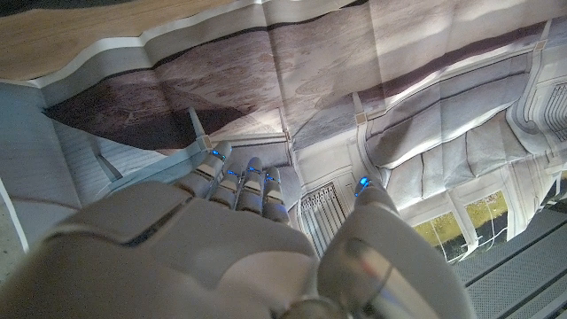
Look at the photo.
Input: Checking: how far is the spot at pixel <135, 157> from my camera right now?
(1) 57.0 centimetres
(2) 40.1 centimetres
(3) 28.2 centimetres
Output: (2) 40.1 centimetres
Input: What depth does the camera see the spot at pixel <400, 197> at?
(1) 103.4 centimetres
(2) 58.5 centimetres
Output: (2) 58.5 centimetres
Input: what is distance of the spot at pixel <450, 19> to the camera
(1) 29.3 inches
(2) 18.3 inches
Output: (2) 18.3 inches
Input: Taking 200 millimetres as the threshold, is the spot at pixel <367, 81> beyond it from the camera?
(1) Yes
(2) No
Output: (1) Yes
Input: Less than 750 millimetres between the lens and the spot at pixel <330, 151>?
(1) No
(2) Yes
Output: (2) Yes
